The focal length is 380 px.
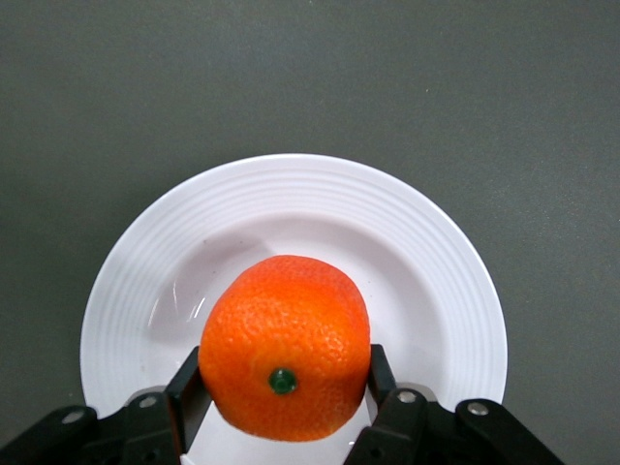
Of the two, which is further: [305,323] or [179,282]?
[179,282]

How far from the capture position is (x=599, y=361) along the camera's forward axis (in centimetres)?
22.8

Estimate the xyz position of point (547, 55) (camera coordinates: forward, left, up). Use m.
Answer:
(0.208, -0.131, 0.101)

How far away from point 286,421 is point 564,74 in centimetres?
23.1

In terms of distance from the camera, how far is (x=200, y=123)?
0.21m

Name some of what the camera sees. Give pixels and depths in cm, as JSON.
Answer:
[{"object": "plate", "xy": [426, 262], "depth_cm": 19.5}, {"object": "orange", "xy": [283, 360], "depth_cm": 11.9}]

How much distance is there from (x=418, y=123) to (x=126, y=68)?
166 mm

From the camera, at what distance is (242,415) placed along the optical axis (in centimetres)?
12.6

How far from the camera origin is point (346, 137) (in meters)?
0.21

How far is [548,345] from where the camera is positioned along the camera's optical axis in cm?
22.6

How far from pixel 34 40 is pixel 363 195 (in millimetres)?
198

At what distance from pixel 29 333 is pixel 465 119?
0.28 m

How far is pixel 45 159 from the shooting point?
210 mm

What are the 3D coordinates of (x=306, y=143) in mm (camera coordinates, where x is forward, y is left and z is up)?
(212, 4, 52)

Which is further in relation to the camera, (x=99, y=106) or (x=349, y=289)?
(x=99, y=106)

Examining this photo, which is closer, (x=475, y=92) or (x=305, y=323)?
(x=305, y=323)

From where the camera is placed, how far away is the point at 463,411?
10.7cm

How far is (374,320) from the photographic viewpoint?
21.2 cm
